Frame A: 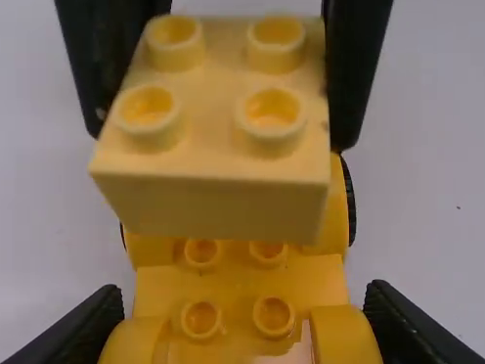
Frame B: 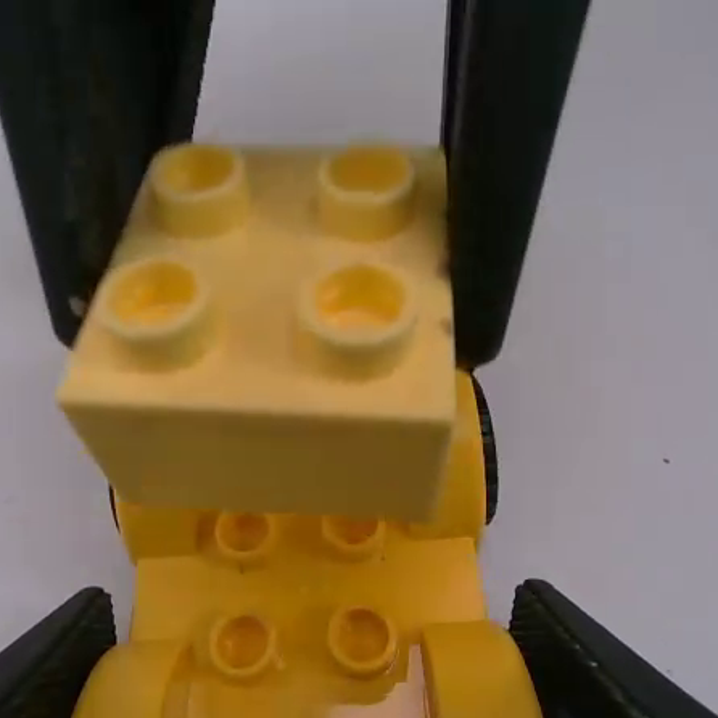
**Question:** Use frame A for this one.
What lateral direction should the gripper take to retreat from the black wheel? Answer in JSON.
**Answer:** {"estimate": "left"}

